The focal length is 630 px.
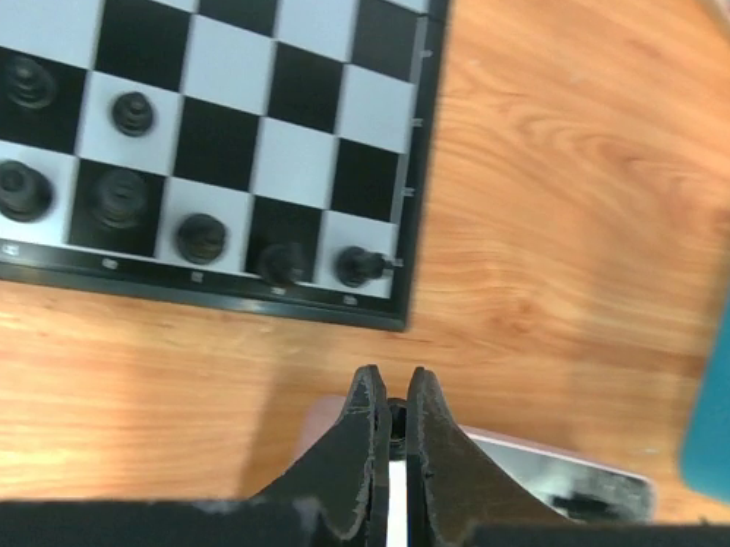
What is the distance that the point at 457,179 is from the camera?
0.313m

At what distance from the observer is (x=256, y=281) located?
25.7cm

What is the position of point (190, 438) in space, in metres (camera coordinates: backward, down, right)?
(-0.262, 0.068, -0.071)

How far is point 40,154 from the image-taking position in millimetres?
229

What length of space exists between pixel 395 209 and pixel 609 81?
16.3cm

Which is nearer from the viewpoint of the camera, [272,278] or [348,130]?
[272,278]

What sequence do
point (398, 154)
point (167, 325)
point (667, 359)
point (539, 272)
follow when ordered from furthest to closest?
point (667, 359) → point (539, 272) → point (398, 154) → point (167, 325)

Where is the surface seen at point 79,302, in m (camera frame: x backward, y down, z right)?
(-0.248, 0.011, -0.109)

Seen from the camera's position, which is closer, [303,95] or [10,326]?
[10,326]

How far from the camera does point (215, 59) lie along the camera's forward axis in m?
0.253

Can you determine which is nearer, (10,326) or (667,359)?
(10,326)

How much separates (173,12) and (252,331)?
12.8cm

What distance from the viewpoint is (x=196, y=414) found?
0.863 ft

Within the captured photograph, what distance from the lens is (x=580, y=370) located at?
34.1 centimetres

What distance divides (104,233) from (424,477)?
0.188 meters

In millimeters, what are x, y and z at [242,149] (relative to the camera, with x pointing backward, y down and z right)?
(-256, -48, -48)

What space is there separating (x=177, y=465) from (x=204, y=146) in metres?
0.129

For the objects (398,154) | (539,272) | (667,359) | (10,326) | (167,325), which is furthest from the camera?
(667,359)

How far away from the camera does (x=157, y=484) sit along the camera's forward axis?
25.6 centimetres

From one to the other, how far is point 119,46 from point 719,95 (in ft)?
1.133

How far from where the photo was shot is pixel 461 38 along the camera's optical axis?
12.42 inches

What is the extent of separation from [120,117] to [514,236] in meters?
0.191

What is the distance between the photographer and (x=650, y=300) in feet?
1.188
